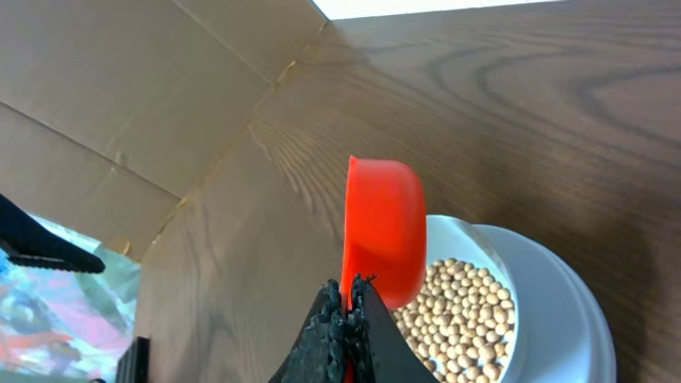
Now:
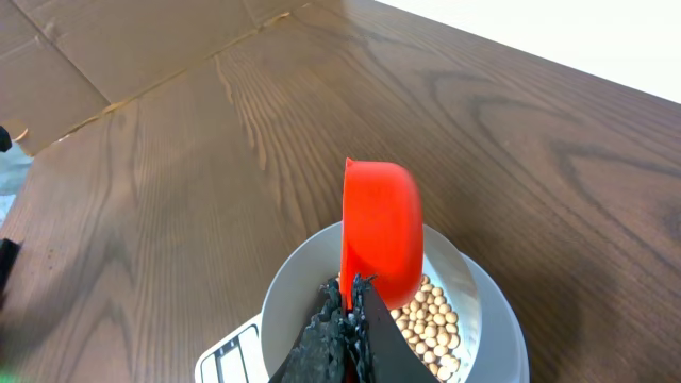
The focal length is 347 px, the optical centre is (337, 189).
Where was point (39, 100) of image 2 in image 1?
[130, 216]
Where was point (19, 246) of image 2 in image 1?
[149, 339]
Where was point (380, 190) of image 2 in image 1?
moved
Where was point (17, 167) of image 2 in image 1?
[131, 275]
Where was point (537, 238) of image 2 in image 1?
[580, 186]
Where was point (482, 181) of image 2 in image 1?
[509, 148]
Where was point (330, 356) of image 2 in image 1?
on the gripper
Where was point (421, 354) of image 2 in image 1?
[483, 336]
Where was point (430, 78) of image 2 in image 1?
[431, 68]
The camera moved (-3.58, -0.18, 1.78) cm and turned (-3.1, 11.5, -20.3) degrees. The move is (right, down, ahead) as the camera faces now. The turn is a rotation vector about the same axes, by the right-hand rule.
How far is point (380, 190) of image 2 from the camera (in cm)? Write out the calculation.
Match in image 1: it moved, so can't triangulate
Depth ≈ 11.7 cm
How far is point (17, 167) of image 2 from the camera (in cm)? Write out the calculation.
Match in image 1: (131, 275)
Lens distortion: small
Corrected for the turn = (131, 275) rotated by (3.1, -11.5, 20.3) degrees = (8, 166)
Shift in x = 8 - 17 = -9 px, too small to triangulate
Depth ≈ 78.0 cm
